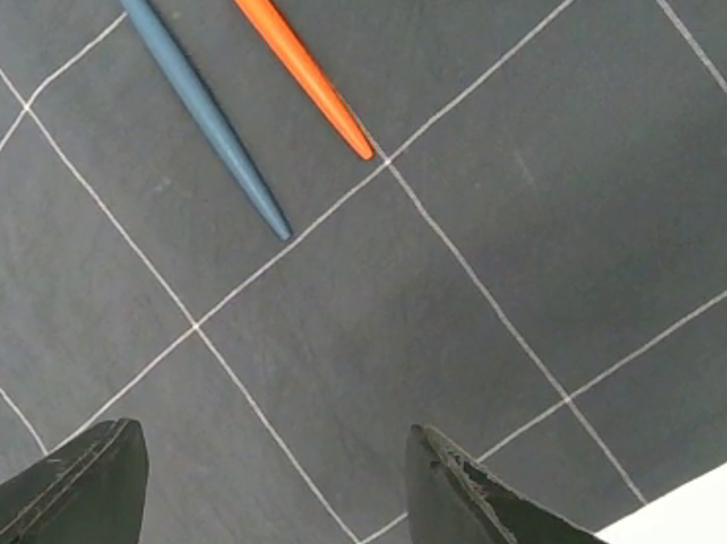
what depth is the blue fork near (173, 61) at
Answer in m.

0.258m.

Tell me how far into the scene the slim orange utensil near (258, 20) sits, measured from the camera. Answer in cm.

25.1cm.

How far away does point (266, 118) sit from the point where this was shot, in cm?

25.7cm.

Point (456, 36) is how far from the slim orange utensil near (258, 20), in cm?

6.3cm.

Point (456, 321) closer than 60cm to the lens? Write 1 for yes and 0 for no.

1

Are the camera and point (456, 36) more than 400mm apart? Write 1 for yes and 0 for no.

0

